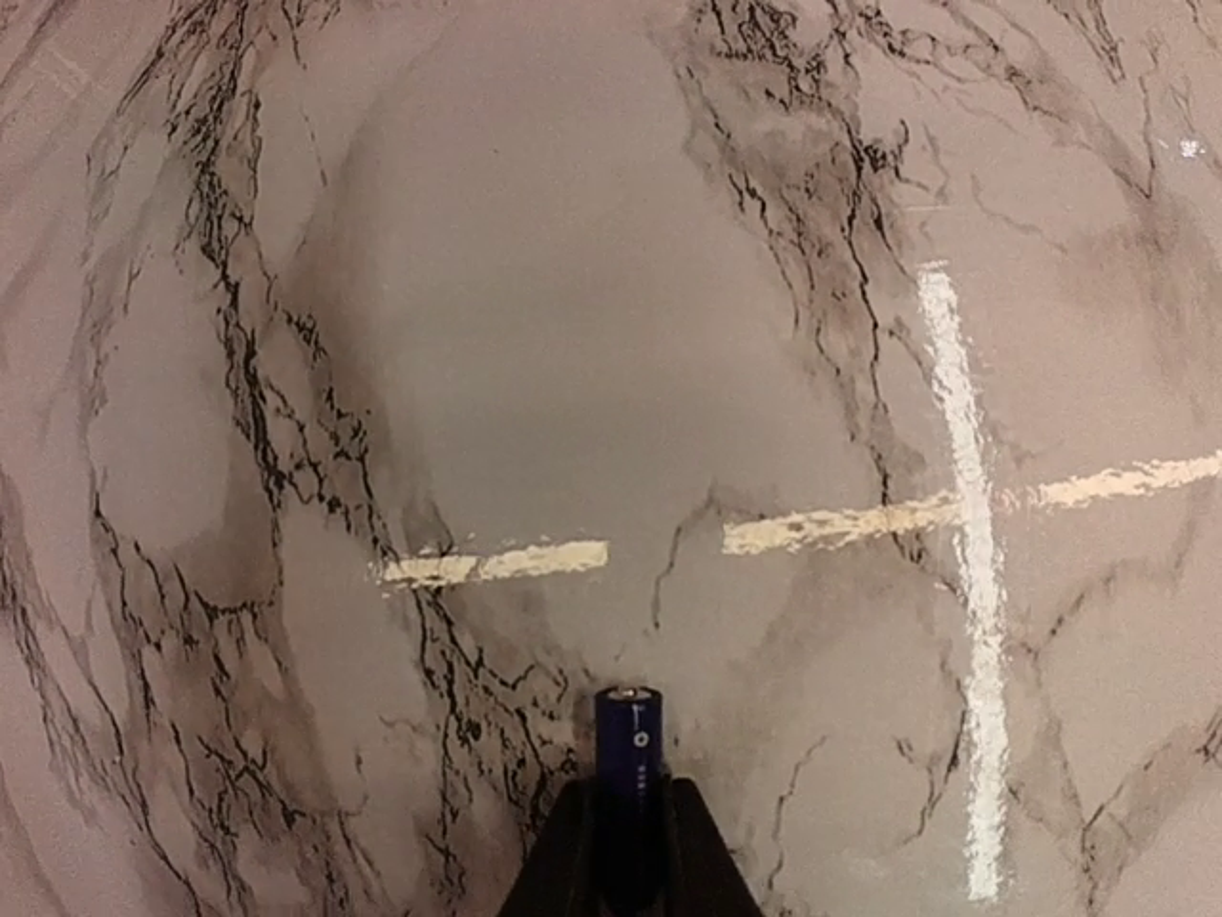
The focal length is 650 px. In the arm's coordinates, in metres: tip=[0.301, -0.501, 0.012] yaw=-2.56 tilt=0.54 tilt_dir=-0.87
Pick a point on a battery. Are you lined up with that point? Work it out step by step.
Battery: at (631, 851)
Going straight down, the gripper lands at: (629, 807)
Offset right in the picture ≈ 0.001 m
Offset up in the picture ≈ -0.006 m
Picture right, in the arm's axes = (cos(yaw), sin(yaw)) = (cos(-2.56), sin(-2.56)) = (-0.836, -0.549)
Picture up, in the arm's axes = (-sin(yaw), cos(yaw)) = (0.549, -0.836)
Move = offset right × picture right + offset up × picture up = 0.001 × (-0.836, -0.549) + (-0.006) × (0.549, -0.836) = (-0.004, 0.004) m
Target = tip + move = (0.301, -0.501) + (-0.004, 0.004) = (0.297, -0.497) m
Distance to move = √((-0.004)² + 0.004²) = 0.006 m
Lined up (within 0.02 m)? 0.006 < 0.02, so yes
